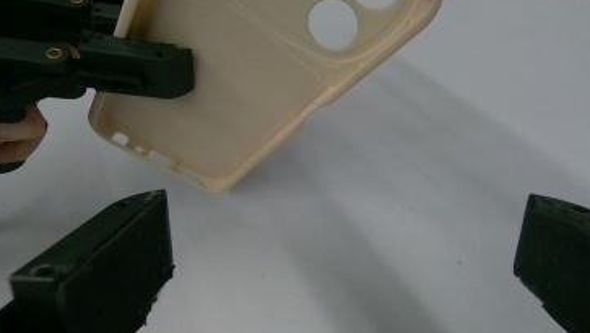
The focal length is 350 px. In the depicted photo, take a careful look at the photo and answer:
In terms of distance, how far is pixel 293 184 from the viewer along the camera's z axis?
0.767 ft

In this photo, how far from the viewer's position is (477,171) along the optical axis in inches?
7.87

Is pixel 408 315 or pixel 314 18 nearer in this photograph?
pixel 408 315

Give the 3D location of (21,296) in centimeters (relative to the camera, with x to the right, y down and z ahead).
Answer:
(-4.2, 2.0, 5.5)

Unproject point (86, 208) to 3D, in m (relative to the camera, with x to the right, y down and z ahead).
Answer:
(-0.164, 0.033, 0.282)

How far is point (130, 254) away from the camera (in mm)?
71

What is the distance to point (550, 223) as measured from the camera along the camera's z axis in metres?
0.073

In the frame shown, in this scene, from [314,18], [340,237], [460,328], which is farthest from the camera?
[314,18]

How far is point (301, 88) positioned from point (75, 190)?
241mm

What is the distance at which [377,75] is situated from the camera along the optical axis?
0.269m

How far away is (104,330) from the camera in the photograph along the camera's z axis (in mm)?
63

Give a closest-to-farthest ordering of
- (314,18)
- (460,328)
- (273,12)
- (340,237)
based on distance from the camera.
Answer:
(273,12), (460,328), (340,237), (314,18)

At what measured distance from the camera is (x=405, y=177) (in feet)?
0.693

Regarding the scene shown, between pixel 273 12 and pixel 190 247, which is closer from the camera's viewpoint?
pixel 273 12

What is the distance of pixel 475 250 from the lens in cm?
17.5

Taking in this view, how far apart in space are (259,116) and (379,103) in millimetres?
114

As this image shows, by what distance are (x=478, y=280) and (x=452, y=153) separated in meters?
0.077

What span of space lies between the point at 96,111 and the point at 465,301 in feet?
0.668

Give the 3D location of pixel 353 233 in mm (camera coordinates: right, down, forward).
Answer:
(34, 38, 201)

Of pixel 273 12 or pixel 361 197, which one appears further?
pixel 361 197

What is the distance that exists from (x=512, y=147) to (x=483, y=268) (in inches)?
3.08

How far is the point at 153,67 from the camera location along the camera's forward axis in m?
0.142

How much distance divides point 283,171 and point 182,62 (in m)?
0.114
